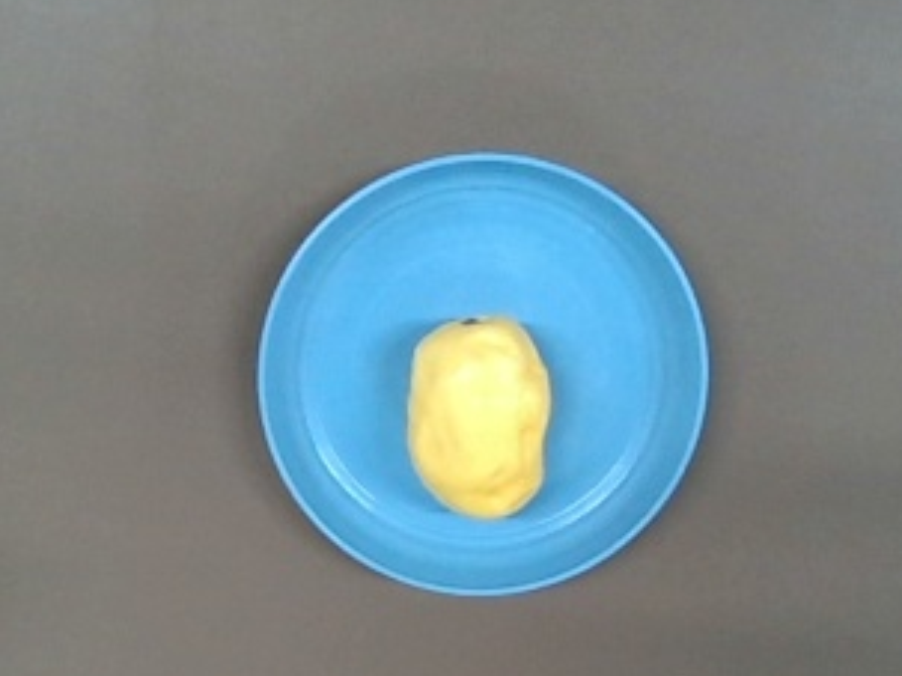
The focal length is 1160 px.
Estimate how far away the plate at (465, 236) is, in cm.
51.9
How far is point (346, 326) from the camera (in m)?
0.525
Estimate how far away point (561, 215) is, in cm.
50.6
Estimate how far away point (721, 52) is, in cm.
49.1
